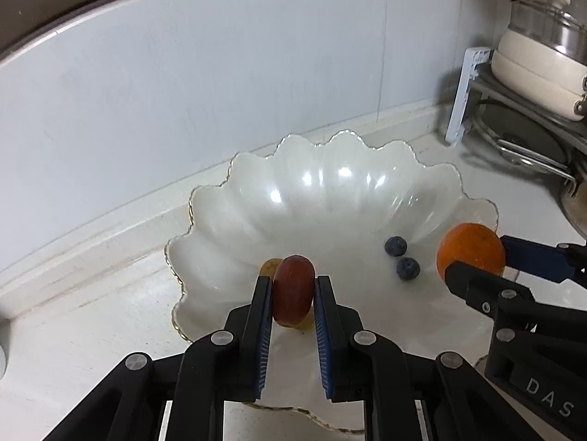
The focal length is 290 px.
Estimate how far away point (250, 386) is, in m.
0.063
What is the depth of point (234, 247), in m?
0.264
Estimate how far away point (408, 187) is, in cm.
28.8
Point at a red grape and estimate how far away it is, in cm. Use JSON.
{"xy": [292, 291], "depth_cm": 11.3}
